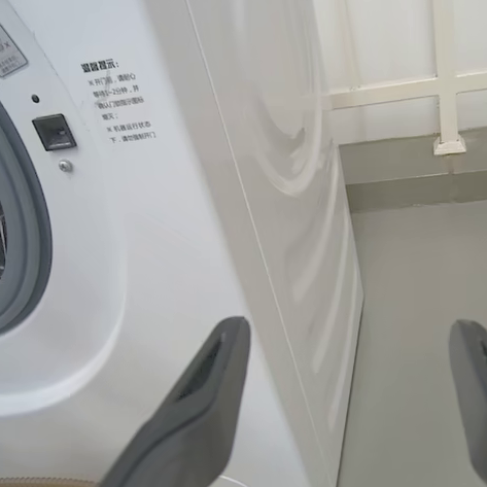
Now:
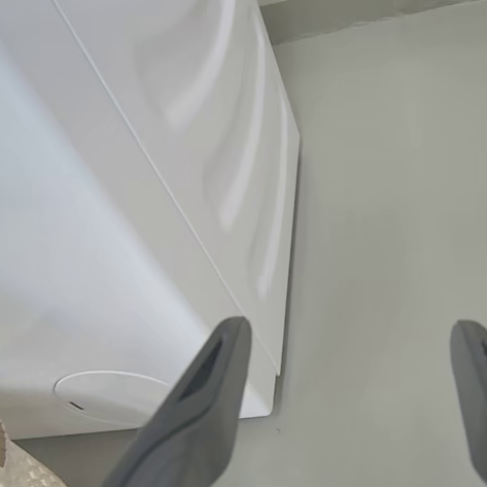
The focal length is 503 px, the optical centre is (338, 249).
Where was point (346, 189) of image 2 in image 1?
[400, 346]
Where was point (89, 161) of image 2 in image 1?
[258, 326]
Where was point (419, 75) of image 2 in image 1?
[467, 255]
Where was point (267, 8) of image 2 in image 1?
[349, 186]
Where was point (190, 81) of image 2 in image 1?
[307, 266]
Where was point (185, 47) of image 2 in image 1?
[307, 243]
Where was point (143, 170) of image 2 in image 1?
[279, 331]
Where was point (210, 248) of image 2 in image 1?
[305, 387]
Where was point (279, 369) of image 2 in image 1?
out of view
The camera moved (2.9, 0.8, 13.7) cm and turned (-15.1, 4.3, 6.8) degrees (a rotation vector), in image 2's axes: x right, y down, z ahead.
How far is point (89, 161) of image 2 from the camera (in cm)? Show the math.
Same point in image 1: (258, 326)
Lens distortion: small
Corrected for the turn = (258, 326) rotated by (15.1, -4.3, -6.8) degrees = (221, 204)
Disparity in x = 221 − 89 = 132 px
Pixels from centre = 221 − 338 = -117 px
Depth = (focal length × move right − pixels from centre × move ahead) / disparity = (503 × 2.9 − (-117) × 13.7) / 132 = (1458.7 − (-1602.9)) / 132 = 3061.6 / 132 = 23.2 cm
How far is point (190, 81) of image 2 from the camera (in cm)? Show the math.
Same point in image 1: (307, 266)
Lens distortion: small
Corrected for the turn = (307, 266) rotated by (15.1, -4.3, -6.8) degrees = (262, 137)
Disparity in x = 262 − 190 = 72 px
Pixels from centre = 262 − 338 = -76 px
Depth = (focal length × move right − pixels from centre × move ahead) / disparity = (503 × 2.9 − (-76) × 13.7) / 72 = (1458.7 − (-1041.2)) / 72 = 2499.9 / 72 = 34.7 cm
